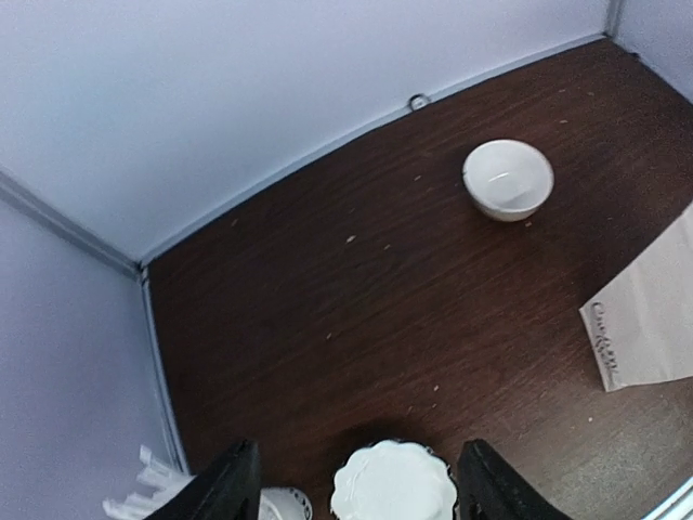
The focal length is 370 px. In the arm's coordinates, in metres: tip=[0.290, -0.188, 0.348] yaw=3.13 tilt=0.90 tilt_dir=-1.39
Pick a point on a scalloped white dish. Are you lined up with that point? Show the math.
Scalloped white dish: pixel (391, 481)
Where the gripper would land if lowered vertically: (427, 441)
Gap right in the picture ≈ -0.041 m
Gap up in the picture ≈ -0.045 m
Picture right, in the arm's axes = (cos(yaw), sin(yaw)) = (cos(3.13), sin(3.13)) = (-1.000, 0.012)
Picture up, in the arm's axes = (-sin(yaw), cos(yaw)) = (-0.012, -1.000)
Move = gap right · picture right + gap up · picture up = -0.041 · (-1.000, 0.012) + (-0.045) · (-0.012, -1.000) = (0.042, 0.045) m
Target = tip + move = (0.290, -0.188) + (0.042, 0.045) = (0.332, -0.143) m
Distance to move = √(0.042² + 0.045²) = 0.062 m
Lined up (within 0.02 m)? 0.062 ≥ 0.02, so no
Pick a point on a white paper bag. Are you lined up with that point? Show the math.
White paper bag: pixel (639, 320)
Where the gripper would land if lowered vertically: (427, 441)
Gap right in the picture ≈ 0.212 m
Gap up in the picture ≈ 0.083 m
Picture right, in the arm's axes = (cos(yaw), sin(yaw)) = (cos(3.13), sin(3.13)) = (-1.000, 0.012)
Picture up, in the arm's axes = (-sin(yaw), cos(yaw)) = (-0.012, -1.000)
Move = gap right · picture right + gap up · picture up = 0.212 · (-1.000, 0.012) + 0.083 · (-0.012, -1.000) = (-0.213, -0.080) m
Target = tip + move = (0.290, -0.188) + (-0.213, -0.080) = (0.077, -0.268) m
Distance to move = √((-0.213)² + (-0.080)²) = 0.228 m
Lined up (within 0.02 m)? 0.228 ≥ 0.02, so no
